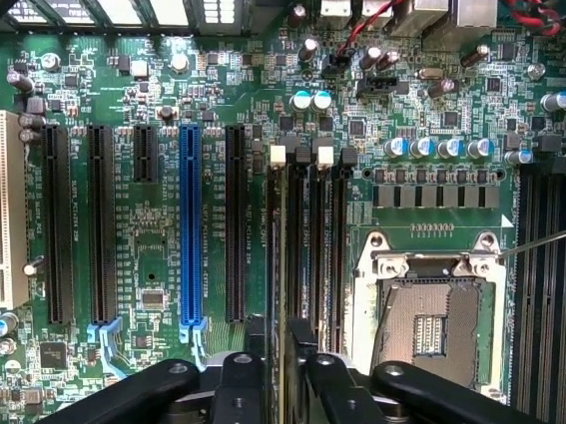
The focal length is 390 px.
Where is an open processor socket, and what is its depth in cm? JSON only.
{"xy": [430, 320], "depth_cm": 19.2}
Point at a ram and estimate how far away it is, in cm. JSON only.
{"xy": [279, 264], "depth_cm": 18.7}
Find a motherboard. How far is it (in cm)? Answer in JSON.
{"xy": [156, 94], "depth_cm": 18.2}
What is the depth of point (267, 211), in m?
0.19
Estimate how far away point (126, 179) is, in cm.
18.4
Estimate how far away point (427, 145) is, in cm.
18.1
